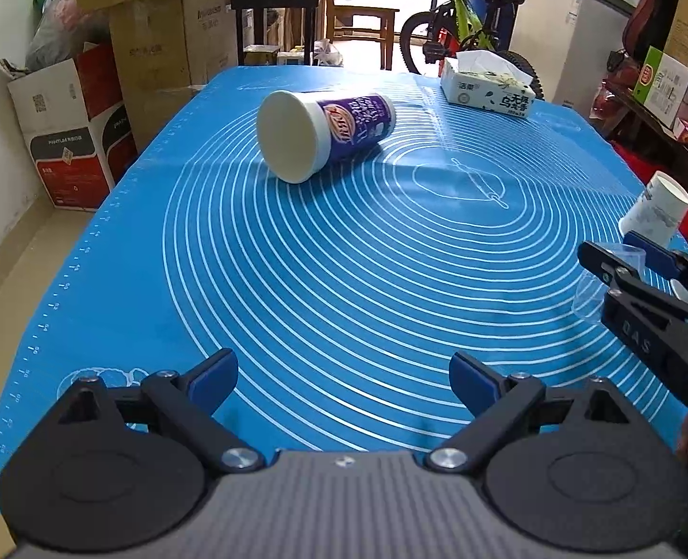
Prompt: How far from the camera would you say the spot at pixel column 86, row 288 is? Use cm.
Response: Roughly 22.0 cm.

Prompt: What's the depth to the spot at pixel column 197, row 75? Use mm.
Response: I'd estimate 710 mm.

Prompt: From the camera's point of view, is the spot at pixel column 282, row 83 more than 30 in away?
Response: No

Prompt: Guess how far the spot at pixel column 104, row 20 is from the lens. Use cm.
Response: About 58.3 cm.

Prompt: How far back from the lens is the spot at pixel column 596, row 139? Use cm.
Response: The depth is 47.0 cm.

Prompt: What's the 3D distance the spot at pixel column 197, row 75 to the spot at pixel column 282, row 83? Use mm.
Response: That's roughly 396 mm.

